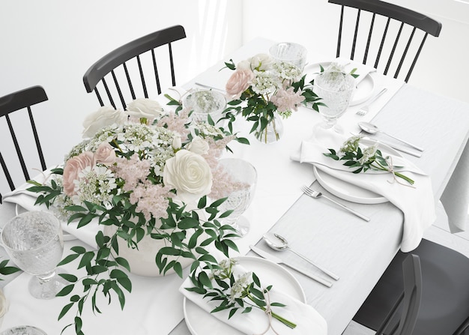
Which is closest to the camera between point (434, 159) and the green leaf sprig at (234, 290)?
A: point (434, 159)
B: the green leaf sprig at (234, 290)
-> B
Work out how far the floral arrangement in vase at (267, 94) is from the green leaf sprig at (234, 290).
A: 0.56 meters
B: 0.28 meters
-> A
How far does the camera sit from the silver knife at (295, 268)?
A: 0.91 meters
B: 1.89 meters
-> B
does the camera sit more than 0.9 meters from the floral arrangement in vase at (267, 94)
A: No
B: Yes
-> B
is the folded white napkin at (379, 184) further away than 4 meters from cam
A: No
B: Yes
-> A
